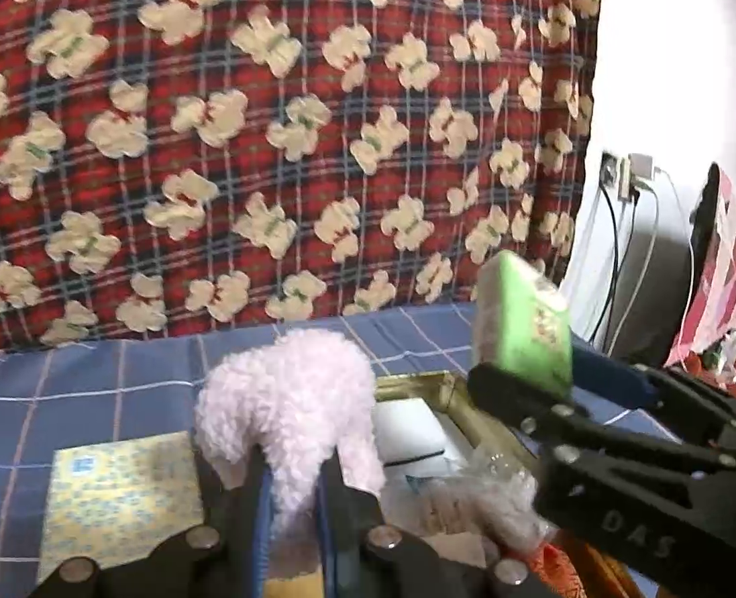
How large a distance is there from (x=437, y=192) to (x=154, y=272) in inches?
14.25

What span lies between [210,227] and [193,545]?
386mm

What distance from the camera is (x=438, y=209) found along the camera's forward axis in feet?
1.772

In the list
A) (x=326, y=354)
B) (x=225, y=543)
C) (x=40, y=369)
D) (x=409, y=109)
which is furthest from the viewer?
(x=409, y=109)

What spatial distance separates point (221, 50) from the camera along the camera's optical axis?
1.084 ft

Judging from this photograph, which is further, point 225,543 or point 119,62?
point 119,62

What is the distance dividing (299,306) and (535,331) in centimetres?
37.6

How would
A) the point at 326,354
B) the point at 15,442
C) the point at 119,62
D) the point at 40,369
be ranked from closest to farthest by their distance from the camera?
the point at 326,354 < the point at 15,442 < the point at 119,62 < the point at 40,369

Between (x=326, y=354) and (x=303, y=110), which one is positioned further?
(x=303, y=110)

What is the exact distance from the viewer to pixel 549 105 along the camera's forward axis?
0.556 metres

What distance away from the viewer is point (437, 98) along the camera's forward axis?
47.4 cm

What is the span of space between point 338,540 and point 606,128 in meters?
0.865

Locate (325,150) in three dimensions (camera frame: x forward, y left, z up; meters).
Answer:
(0.440, 0.042, 0.168)

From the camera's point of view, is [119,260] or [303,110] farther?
[303,110]

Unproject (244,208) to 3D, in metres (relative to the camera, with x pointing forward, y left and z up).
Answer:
(0.419, 0.129, 0.100)

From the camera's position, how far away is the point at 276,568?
10.4 cm

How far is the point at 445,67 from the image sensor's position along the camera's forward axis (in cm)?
46.2

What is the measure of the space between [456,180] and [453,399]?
316mm

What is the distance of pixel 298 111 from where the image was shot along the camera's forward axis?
399 mm

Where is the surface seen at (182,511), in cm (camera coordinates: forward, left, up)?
(16.8, 9.0, -10.5)

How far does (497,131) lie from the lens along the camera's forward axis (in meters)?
0.540

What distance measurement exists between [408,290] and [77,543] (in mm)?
498

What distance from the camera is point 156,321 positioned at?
423mm
